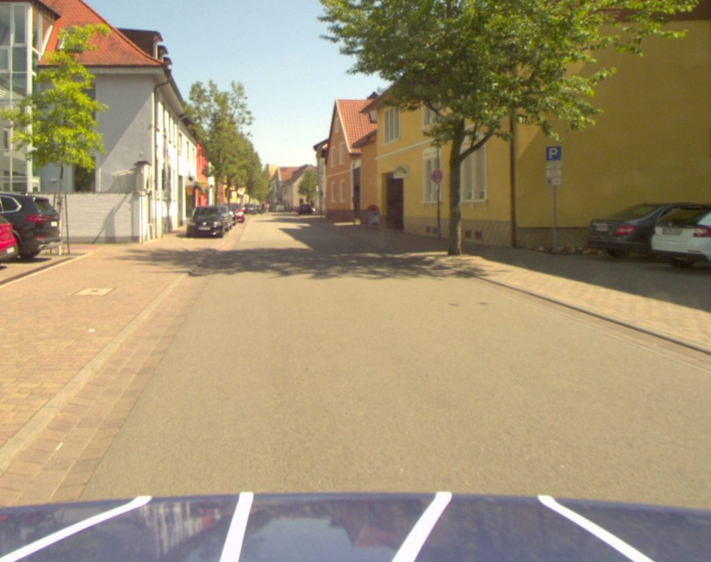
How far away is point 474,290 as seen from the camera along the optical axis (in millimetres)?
11714

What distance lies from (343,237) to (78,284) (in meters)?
18.3

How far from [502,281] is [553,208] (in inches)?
290

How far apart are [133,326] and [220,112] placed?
23759 millimetres

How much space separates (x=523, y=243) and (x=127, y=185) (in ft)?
50.4

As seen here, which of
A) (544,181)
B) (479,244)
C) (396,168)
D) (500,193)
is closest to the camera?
(544,181)

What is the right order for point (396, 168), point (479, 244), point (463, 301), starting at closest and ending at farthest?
1. point (463, 301)
2. point (479, 244)
3. point (396, 168)

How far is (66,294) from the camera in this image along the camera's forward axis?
9792 millimetres

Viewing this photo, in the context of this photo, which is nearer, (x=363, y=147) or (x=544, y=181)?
(x=544, y=181)

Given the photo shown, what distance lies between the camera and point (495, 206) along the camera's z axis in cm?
2051

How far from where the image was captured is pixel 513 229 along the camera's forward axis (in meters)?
19.1

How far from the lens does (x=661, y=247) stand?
13809mm

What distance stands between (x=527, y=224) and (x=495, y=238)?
1709 mm

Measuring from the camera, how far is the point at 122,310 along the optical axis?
8587mm

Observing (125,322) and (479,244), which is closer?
(125,322)

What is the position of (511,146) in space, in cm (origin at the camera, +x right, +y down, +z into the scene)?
(466, -425, 1903)

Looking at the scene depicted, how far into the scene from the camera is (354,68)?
675 inches

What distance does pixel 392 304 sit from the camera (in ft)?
31.3

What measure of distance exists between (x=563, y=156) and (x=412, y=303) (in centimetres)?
992

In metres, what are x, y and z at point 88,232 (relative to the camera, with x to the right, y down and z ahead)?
(-10.10, -1.72, 20.43)

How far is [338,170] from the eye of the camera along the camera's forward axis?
4925 centimetres

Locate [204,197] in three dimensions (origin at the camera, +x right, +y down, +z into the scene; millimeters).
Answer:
(-13809, -7313, 50267)

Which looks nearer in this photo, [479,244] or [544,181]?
[544,181]
